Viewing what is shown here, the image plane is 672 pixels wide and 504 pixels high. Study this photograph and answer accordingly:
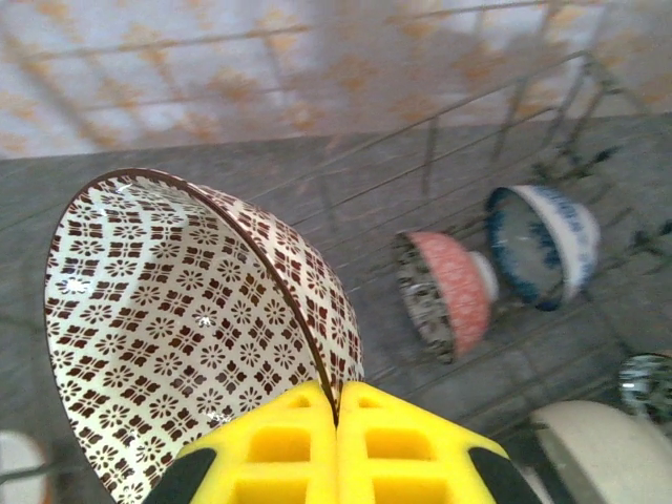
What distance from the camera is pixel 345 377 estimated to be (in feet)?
0.296

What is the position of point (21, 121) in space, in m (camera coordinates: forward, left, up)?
(0.542, 0.425, 0.170)

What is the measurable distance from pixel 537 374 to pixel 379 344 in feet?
0.522

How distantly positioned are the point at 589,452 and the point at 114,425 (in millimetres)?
275

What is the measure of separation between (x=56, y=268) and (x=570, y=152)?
0.450 metres

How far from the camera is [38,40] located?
432mm

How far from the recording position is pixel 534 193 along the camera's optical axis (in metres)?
0.327

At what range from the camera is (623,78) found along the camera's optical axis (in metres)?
0.471

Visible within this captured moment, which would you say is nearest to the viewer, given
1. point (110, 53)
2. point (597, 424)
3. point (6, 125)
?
point (597, 424)

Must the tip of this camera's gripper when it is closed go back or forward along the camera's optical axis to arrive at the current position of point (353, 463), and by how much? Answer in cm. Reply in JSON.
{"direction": "back", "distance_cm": 3.3}

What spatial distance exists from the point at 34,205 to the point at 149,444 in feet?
1.871

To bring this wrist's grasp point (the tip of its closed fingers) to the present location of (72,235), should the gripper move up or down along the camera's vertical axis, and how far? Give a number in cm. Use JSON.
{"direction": "up", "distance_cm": 3.9}

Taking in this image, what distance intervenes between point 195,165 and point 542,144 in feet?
1.504

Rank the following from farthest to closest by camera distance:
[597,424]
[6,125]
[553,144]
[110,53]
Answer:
[6,125] → [553,144] → [110,53] → [597,424]

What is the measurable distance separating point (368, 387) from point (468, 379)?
36.3 cm

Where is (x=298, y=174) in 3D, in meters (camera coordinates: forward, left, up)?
(0.539, 0.055, 0.097)

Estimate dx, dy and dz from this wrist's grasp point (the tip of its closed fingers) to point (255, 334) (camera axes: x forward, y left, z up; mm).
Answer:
(63, 33, 2)

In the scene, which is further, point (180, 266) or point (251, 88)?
point (251, 88)

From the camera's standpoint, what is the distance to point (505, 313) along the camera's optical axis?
43.5 cm

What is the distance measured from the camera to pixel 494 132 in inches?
20.90

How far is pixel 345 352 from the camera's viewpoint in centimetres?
9.6

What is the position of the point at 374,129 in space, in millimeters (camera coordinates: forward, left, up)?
(551, -46, 160)

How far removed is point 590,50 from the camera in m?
0.440

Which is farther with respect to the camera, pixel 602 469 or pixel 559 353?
pixel 559 353

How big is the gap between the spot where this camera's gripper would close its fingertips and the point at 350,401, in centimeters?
1.5

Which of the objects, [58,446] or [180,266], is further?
[58,446]

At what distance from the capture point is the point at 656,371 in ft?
1.121
